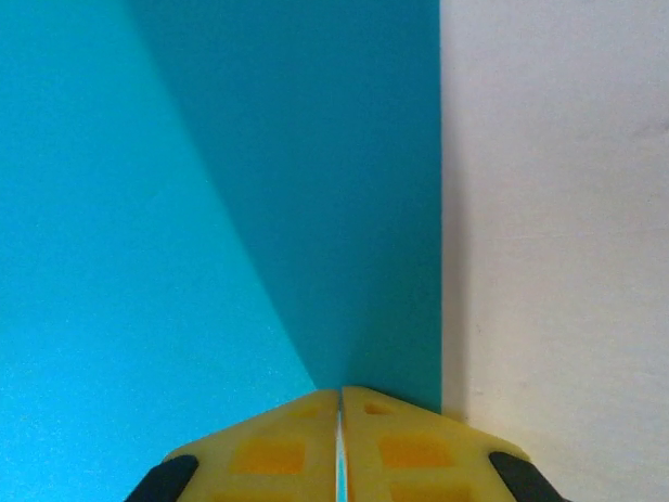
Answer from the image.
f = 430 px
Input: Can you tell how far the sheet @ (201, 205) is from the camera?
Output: 10.6 centimetres
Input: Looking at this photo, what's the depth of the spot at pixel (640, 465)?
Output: 6.3 centimetres
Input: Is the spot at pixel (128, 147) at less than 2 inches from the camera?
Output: No
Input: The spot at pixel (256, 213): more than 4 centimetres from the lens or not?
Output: Yes
